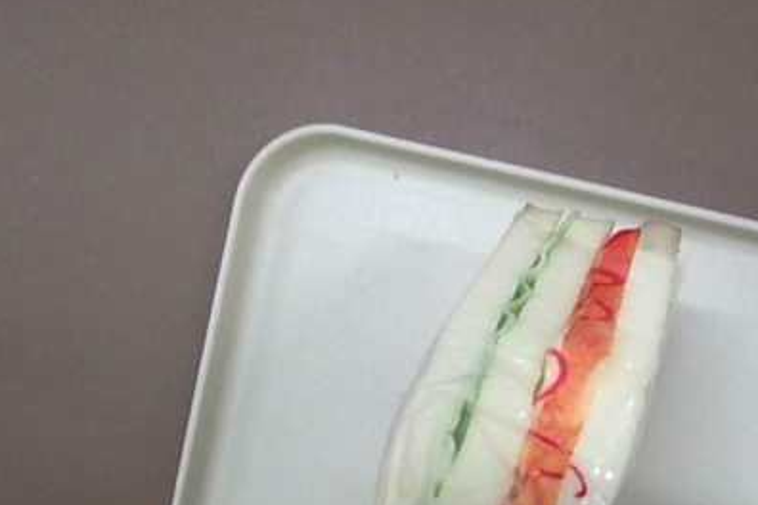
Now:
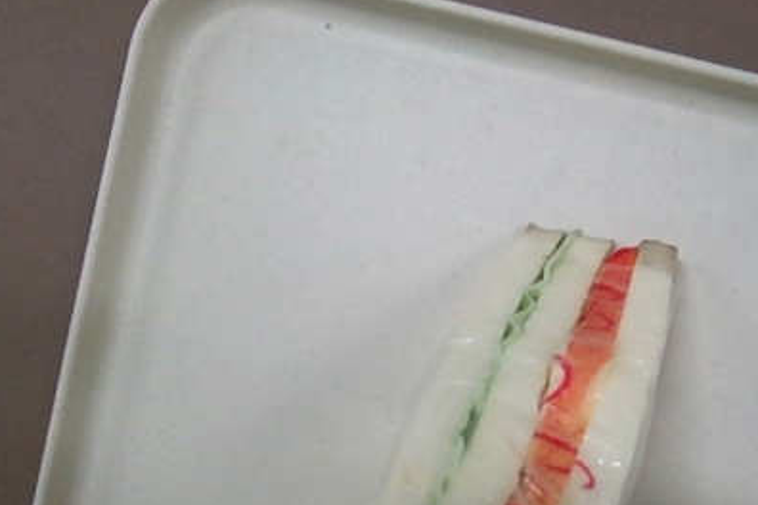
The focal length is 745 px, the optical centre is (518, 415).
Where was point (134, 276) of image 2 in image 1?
[237, 382]
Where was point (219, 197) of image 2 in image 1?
[307, 317]
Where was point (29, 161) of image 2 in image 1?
[146, 288]
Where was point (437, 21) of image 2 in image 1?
[487, 174]
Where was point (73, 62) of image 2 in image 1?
[183, 207]
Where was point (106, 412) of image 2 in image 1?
[215, 495]
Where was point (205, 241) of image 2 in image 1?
[296, 353]
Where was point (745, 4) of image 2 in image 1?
[737, 158]
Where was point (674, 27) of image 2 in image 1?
[680, 177]
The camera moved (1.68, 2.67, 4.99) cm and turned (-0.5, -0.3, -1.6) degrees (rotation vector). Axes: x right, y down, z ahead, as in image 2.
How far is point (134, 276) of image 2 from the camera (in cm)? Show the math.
Match in image 1: (237, 382)
Lens distortion: small
With the camera's turn undone = (237, 382) rotated by (0.5, 0.3, 1.6) degrees = (242, 368)
Shift in x = 242 − 134 = 108 px
Pixels from centre = 242 − 518 = -276 px
Depth = (focal length × move right − pixels from centre × move ahead) ÷ shift = (745 × 1.68 − (-276) × 4.99) ÷ 108 = (1251.6 − (-1377.24)) ÷ 108 = 2628.84 ÷ 108 = 24.3 cm
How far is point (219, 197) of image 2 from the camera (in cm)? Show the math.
Match in image 1: (307, 317)
Lens distortion: small
With the camera's turn undone = (307, 317) rotated by (0.5, 0.3, 1.6) degrees = (314, 305)
Shift in y = 305 − 197 = 108 px
Pixels from centre = 305 − 415 = -110 px
Depth = (focal length × move down − pixels from centre × move ahead) ÷ shift = (745 × 2.67 − (-110) × 4.99) ÷ 108 = (1989.15 − (-548.9)) ÷ 108 = 2538.05 ÷ 108 = 23.5 cm
